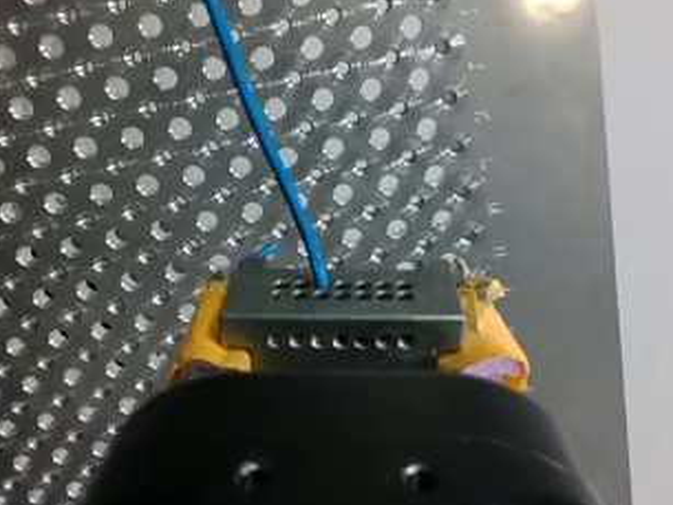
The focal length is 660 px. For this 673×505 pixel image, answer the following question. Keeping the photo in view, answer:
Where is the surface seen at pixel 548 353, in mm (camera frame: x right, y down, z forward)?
(100, 48, 310)

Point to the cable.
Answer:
(283, 175)

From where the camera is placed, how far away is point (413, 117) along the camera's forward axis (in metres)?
0.275

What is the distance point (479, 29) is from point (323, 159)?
81 millimetres

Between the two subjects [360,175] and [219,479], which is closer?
[219,479]

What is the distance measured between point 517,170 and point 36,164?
20.3cm

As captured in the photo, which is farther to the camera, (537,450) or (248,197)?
(248,197)

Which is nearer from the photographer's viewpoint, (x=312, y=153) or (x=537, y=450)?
(x=537, y=450)

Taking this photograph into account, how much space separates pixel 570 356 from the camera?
31.1cm

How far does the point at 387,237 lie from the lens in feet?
0.955

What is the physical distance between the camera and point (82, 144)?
27.7 cm

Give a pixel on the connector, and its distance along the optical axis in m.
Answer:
(338, 316), 0.117 m

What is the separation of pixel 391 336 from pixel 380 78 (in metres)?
0.174

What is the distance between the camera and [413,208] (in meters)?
0.287

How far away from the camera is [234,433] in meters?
0.079

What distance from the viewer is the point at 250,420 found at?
8.1cm

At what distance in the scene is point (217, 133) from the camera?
0.904 ft

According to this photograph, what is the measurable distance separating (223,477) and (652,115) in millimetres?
280

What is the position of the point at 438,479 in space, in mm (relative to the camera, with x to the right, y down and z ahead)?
(11, 25, 73)
